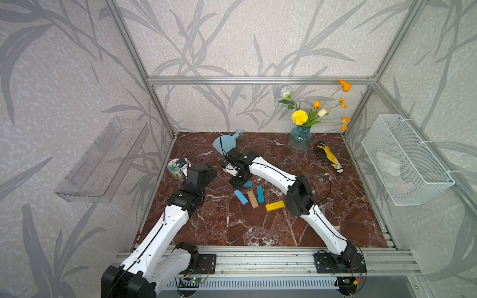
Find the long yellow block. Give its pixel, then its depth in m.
(270, 206), 0.911 m
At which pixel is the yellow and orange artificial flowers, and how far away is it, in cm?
(304, 114), 89.2 cm
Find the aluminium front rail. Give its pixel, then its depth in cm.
(265, 261), 76.7 cm
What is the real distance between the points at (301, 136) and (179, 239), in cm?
80.4
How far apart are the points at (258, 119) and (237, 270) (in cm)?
82.8
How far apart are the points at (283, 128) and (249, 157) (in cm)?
60.3
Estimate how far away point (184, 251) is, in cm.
64.3
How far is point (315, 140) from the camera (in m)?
1.204
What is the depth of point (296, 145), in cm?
107.6
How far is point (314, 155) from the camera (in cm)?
112.2
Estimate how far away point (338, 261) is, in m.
0.653
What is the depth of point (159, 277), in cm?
48.6
